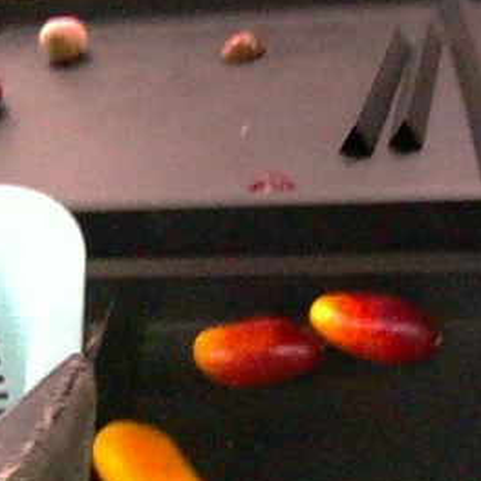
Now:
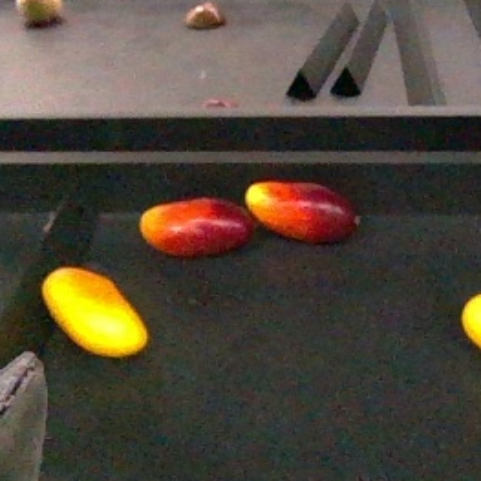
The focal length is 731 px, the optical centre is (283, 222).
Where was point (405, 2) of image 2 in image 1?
[461, 25]
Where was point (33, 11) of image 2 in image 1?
[57, 49]
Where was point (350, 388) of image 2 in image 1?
out of view
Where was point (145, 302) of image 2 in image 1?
[206, 457]
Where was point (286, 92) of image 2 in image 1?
[339, 148]
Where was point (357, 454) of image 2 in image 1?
out of view
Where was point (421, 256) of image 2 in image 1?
out of view
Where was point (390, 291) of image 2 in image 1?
out of view
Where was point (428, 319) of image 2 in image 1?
out of view
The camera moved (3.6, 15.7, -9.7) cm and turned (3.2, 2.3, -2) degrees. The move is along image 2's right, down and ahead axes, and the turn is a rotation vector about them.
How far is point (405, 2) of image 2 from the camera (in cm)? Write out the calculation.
In image 1: (461, 25)
Lens distortion: small
Without the rotation = (461, 25) rotated by (-3.2, -2.3, 2) degrees = (434, 75)
Shift in y = 75 - 2 = 73 px
Pixels from centre = 75 - 222 = -147 px
Depth = (focal length * move down - pixels from centre * move ahead) / shift = (731 * 15.7 - (-147) * (-9.7)) / 73 = (11476.7 - 1425.9) / 73 = 10050.8 / 73 = 137.7 cm
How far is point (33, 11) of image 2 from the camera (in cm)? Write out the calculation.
In image 1: (57, 49)
Lens distortion: small
Without the rotation = (57, 49) rotated by (-3.2, -2.3, 2) degrees = (33, 81)
Shift in y = 81 - 11 = 70 px
Pixels from centre = 81 - 222 = -141 px
Depth = (focal length * move down - pixels from centre * move ahead) / shift = (731 * 15.7 - (-141) * (-9.7)) / 70 = (11476.7 - 1367.7) / 70 = 10109 / 70 = 144.4 cm
